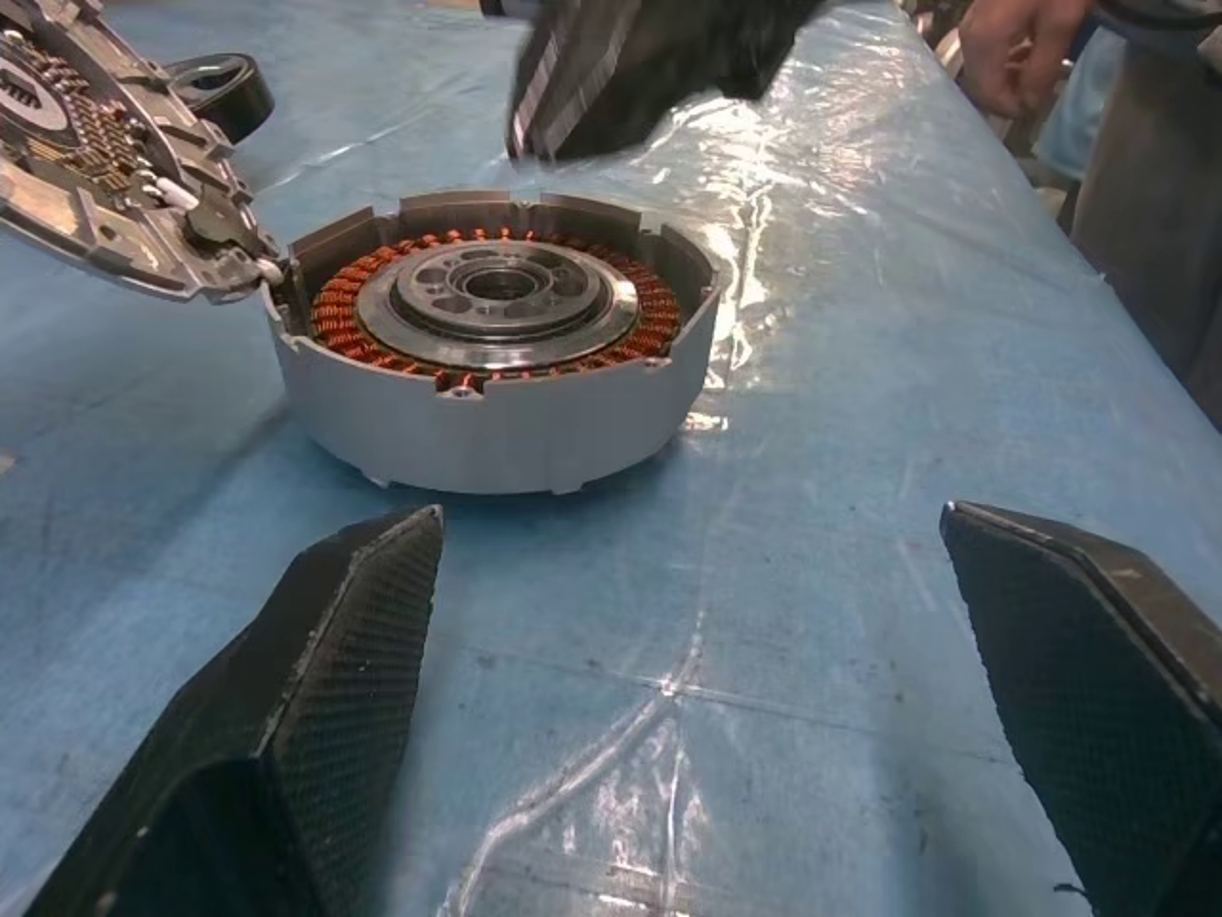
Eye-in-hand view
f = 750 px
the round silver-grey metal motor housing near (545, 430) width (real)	79 millimeters
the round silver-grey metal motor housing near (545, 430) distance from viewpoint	127 millimeters
